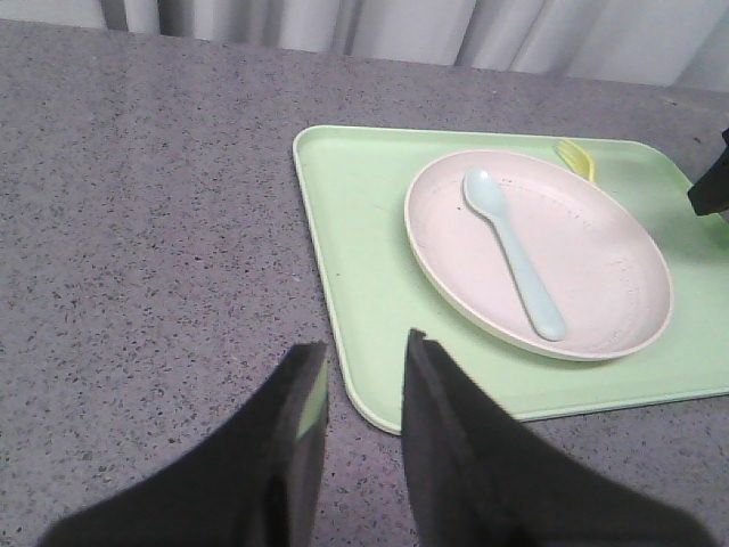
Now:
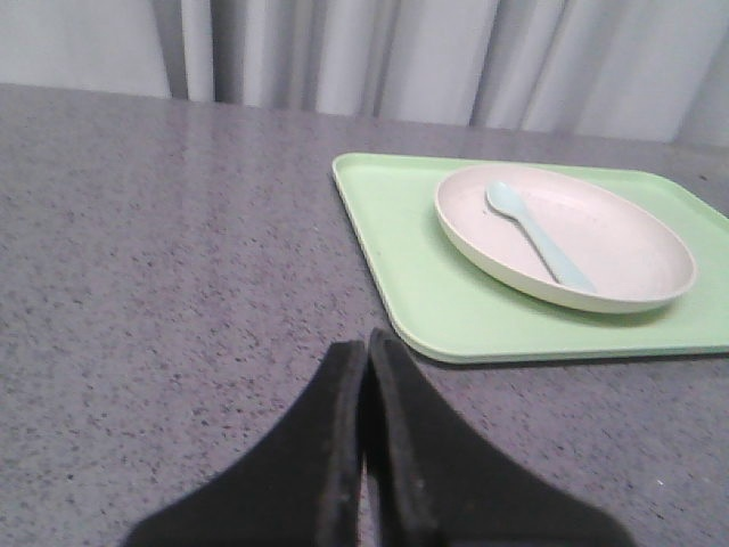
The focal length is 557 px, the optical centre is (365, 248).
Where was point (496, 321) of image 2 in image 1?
hidden
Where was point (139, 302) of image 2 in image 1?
[65, 363]
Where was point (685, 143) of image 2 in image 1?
[685, 86]
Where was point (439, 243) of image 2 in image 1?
[405, 255]
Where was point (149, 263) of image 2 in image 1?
[77, 303]
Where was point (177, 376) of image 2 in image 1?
[106, 471]
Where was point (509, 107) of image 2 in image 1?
[501, 45]
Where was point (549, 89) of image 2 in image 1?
[548, 26]
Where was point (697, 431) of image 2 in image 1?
hidden
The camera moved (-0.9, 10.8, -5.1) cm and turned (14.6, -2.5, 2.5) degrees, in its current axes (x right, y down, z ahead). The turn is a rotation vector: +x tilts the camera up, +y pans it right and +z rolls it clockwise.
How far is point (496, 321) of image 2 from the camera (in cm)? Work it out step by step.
In image 1: hidden, so can't triangulate
Estimated depth ≈ 36.0 cm
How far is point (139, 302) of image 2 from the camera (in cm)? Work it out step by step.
In image 1: (65, 363)
Lens distortion: small
With the camera's turn undone = (65, 363) rotated by (-14.6, 2.5, -2.5) degrees = (78, 532)
Shift in y = 532 - 302 = 230 px
Pixels from centre = 532 - 248 = 284 px
Depth = (focal length * move down - pixels from centre * move ahead) / shift = (557 * 10.8 - 284 * (-5.1)) / 230 = (6015.6 - (-1448.4)) / 230 = 7464 / 230 = 32.5 cm
